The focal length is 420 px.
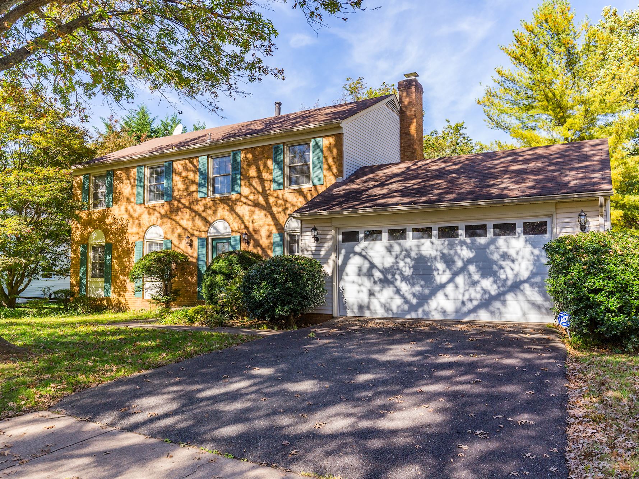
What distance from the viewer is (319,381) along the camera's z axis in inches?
221

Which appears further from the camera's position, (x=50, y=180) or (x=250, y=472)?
(x=50, y=180)

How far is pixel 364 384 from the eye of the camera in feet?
17.7

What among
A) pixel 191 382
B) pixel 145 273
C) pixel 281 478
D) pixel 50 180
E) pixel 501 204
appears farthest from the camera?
pixel 50 180

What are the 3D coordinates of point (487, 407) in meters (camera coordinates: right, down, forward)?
(1.76, 1.76, 4.37)

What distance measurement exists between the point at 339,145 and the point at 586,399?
9408mm

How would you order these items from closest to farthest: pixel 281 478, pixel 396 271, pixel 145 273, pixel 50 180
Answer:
1. pixel 281 478
2. pixel 396 271
3. pixel 145 273
4. pixel 50 180

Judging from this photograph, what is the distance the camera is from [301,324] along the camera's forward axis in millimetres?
10647

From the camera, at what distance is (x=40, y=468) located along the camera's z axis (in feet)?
11.4

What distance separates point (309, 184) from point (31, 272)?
38.7 feet

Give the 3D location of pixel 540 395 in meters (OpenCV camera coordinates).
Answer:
(2.46, 1.73, 4.64)

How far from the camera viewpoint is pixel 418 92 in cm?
1559

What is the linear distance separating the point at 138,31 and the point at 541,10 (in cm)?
1624

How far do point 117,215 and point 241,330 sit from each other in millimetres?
9328

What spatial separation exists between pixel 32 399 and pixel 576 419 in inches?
241

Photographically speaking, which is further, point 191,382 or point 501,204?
point 501,204

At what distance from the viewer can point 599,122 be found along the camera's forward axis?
16.5 m

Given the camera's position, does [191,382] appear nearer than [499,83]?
Yes

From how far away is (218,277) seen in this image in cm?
1208

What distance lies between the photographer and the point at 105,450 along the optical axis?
3.80 meters

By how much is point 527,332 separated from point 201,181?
1110 cm

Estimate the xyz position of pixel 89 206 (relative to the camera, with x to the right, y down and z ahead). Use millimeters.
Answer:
(-9245, -1338, 16993)

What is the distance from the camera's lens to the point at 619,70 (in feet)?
55.0
